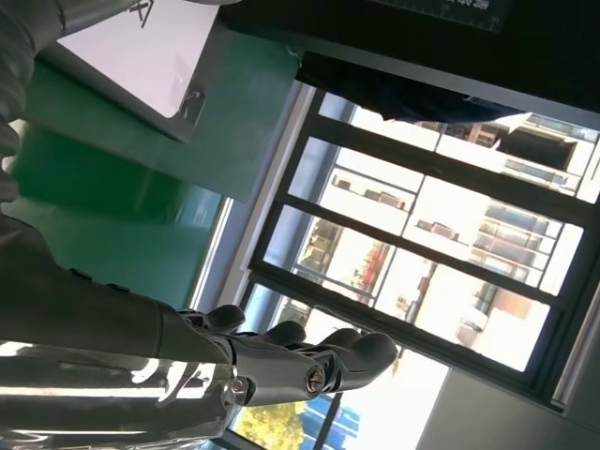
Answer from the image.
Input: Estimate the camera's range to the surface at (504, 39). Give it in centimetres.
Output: 35.5
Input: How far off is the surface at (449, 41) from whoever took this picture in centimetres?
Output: 36.8
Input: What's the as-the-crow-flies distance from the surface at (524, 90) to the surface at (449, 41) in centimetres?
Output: 7.8
